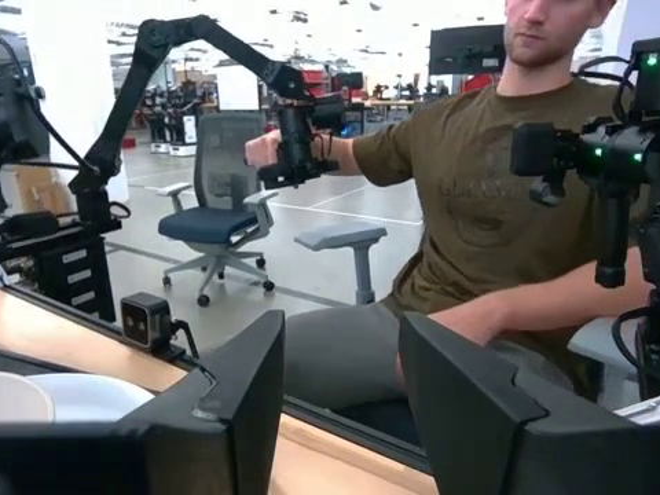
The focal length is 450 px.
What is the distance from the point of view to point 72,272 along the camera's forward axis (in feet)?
2.559

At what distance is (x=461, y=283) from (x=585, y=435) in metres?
0.653

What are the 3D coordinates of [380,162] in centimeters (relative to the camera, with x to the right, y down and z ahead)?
(8.3, -14.3, 76.1)

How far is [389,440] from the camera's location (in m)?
0.345

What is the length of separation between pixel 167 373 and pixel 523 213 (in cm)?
48.6

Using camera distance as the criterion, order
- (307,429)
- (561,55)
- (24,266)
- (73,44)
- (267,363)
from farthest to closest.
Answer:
(73,44)
(24,266)
(561,55)
(307,429)
(267,363)

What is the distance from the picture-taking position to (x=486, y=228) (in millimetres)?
643

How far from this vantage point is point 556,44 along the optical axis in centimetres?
57.8

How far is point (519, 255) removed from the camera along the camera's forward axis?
62.4 cm

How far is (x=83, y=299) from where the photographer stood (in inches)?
31.55

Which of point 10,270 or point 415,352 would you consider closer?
point 415,352

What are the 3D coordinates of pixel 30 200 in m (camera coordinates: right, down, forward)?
(-2.364, -0.375, 3.349)

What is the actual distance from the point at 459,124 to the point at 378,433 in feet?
1.591

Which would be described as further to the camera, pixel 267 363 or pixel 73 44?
pixel 73 44

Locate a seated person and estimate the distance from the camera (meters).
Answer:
[479, 206], 0.642 meters

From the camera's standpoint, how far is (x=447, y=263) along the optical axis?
69.5 cm

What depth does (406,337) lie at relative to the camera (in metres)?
0.100

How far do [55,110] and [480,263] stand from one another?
3.772 meters
